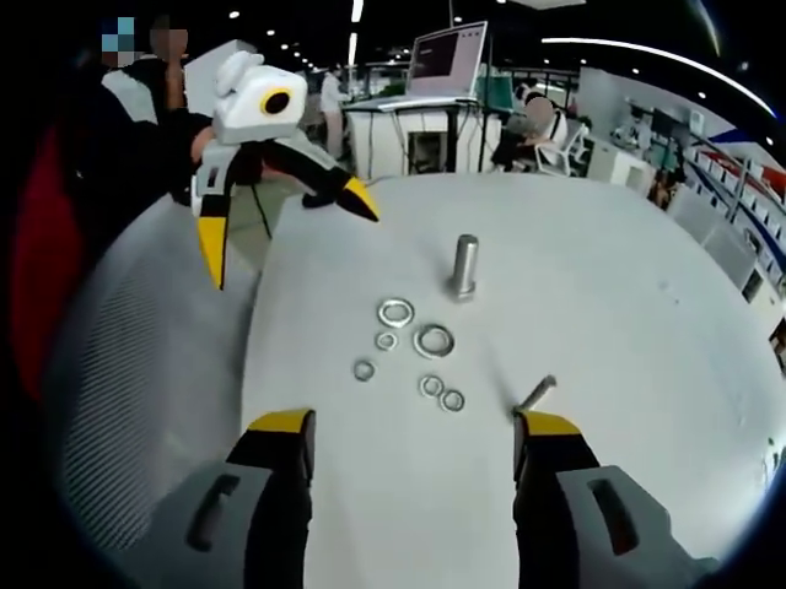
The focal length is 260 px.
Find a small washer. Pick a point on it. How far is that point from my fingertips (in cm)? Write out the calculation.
Where the fingertips would meet: pixel (411, 418), depth ≈ 12.5 cm
Small washer: pixel (391, 303), depth ≈ 25.8 cm
Ahead = object depth − fingertip depth = 25.8 − 12.5 = 13.3 cm
Right of the fingertips ≈ -1.6 cm
Down from the fingertips ≈ -5.8 cm
Distance = √(ahead² + right² + down²) = √(13.3² + (-1.6)² + (-5.8)²) = 14.6 cm
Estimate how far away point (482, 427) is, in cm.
16.8
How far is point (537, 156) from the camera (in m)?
1.670
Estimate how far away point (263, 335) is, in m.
0.233
